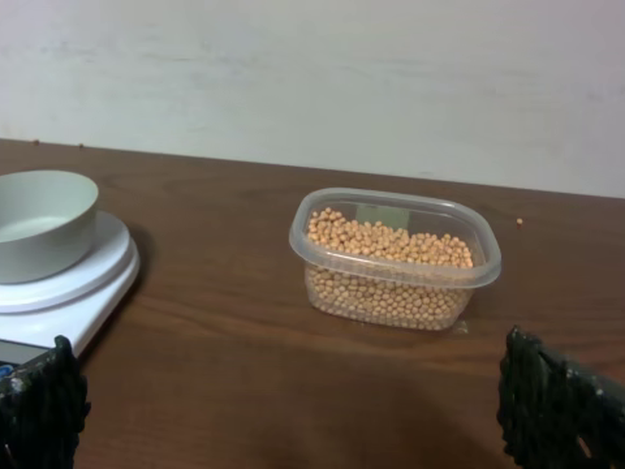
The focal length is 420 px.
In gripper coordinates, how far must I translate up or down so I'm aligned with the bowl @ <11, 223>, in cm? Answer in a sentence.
The TCP, moving up or down in gripper coordinates to center on the bowl @ <11, 223>, needs to go 7.6 centimetres down.

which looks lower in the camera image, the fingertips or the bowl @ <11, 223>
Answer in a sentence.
The fingertips are lower in the camera image.

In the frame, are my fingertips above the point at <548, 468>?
Yes.

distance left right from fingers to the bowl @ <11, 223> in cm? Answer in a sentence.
Laterally, the bowl @ <11, 223> lies away from the gripper tips by 24.3 centimetres to the left.

